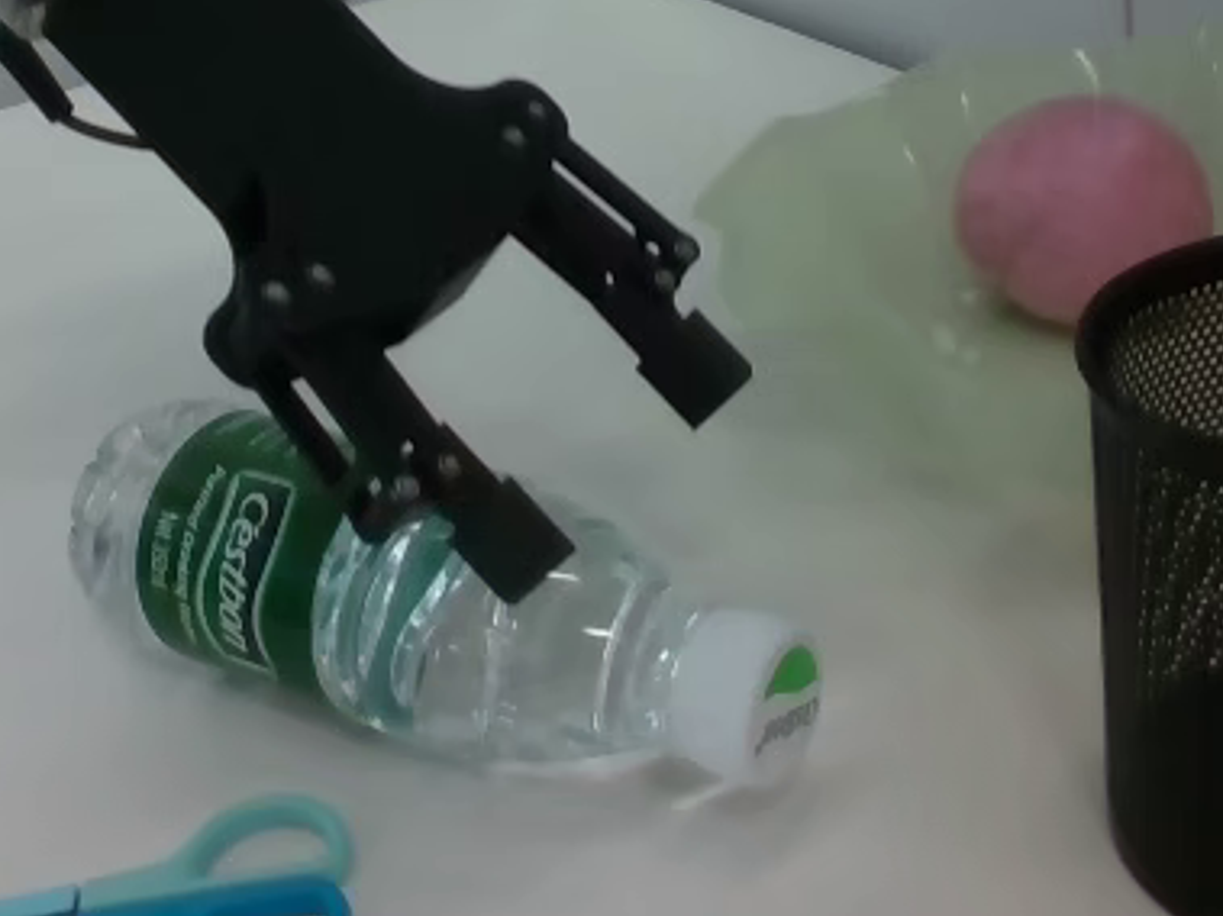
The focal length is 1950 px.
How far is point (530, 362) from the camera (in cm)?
58.9
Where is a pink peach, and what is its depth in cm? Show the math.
Pixel: (1082, 208)
Edge pixels: (976, 267), (1176, 130)
Span in pixels = √((1176 - 976)² + (267 - 130)²) = 242 px
True span ≈ 6.3 cm
Distance = focal length × true span / span in pixels = 1950 × 6.3 / 242 = 50.8 cm
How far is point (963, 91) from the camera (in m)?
0.594
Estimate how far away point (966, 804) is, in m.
0.390
